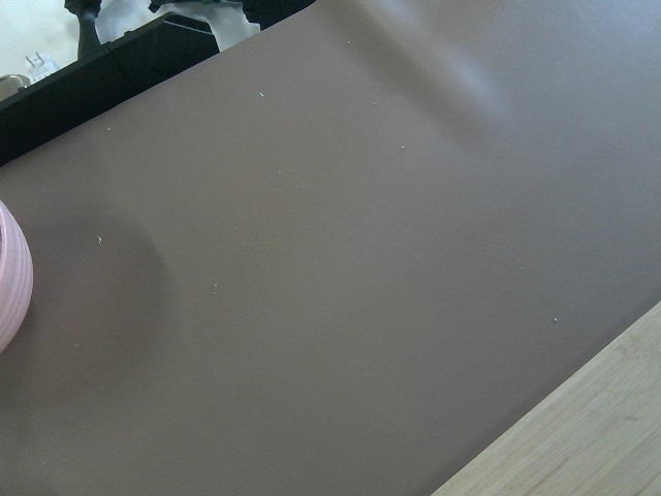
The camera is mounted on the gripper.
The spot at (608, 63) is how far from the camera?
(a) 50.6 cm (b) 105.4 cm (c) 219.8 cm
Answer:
(a) 50.6 cm
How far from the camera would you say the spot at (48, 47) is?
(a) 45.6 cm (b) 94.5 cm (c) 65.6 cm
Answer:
(c) 65.6 cm
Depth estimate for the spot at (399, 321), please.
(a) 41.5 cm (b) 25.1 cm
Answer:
(a) 41.5 cm
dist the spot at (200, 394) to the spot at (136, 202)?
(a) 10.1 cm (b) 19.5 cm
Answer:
(b) 19.5 cm
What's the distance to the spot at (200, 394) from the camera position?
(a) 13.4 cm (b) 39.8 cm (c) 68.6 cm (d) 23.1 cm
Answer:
(b) 39.8 cm
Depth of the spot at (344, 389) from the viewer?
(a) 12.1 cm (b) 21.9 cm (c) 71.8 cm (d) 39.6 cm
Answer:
(d) 39.6 cm
